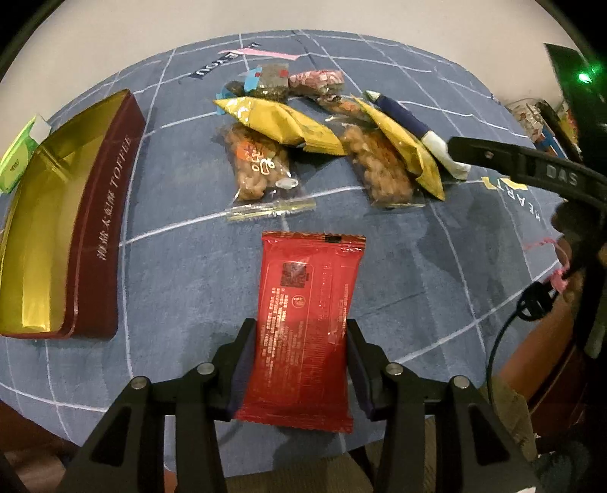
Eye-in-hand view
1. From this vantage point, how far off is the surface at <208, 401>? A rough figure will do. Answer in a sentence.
It's 6 centimeters away.
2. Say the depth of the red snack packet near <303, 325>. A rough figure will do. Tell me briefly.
Close to 11 centimeters.
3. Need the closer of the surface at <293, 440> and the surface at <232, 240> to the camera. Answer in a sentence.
The nearer one is the surface at <293, 440>.
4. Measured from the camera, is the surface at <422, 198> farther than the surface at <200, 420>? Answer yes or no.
yes
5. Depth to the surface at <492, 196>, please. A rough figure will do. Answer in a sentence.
It's 18 centimeters away.
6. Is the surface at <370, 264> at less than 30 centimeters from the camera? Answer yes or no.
yes
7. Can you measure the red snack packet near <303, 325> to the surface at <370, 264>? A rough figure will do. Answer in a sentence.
It comes to 6 centimeters.
